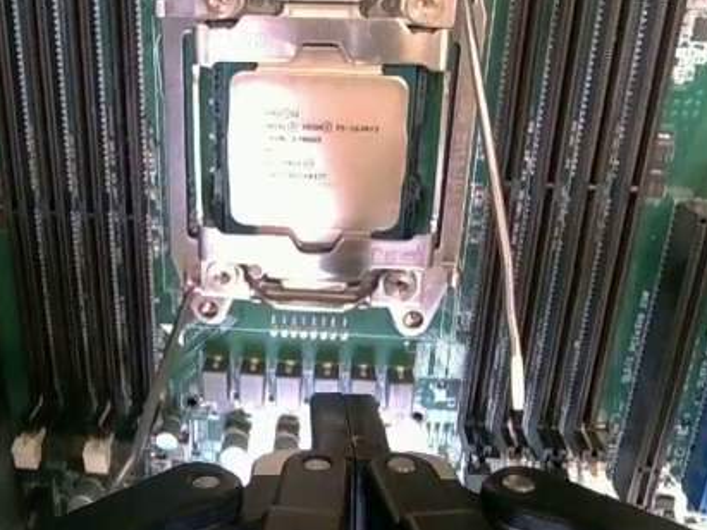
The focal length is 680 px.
[request] Is the spot at pixel x=52, y=45 out past 20 cm from the camera?
[reply] no
[request] depth from camera for the spot at pixel x=473, y=9
I need it in centimetres. Number only.
[reply] 16
[request] Please compare the spot at pixel x=389, y=369 and the spot at pixel x=288, y=207 and say which is nearer to the camera.
[reply] spot at pixel x=288, y=207
[request] What is the true 3D distance from the spot at pixel x=52, y=45 to the spot at pixel x=312, y=81, in centimetres? Number only.
[reply] 6
[request] I want to know how far the spot at pixel x=620, y=140 is from the camera. I need it in centimetres. Number only.
[reply] 17
[request] Distance between the spot at pixel x=288, y=207 and the spot at pixel x=394, y=166 please
I need it in centimetres. Number only.
[reply] 3
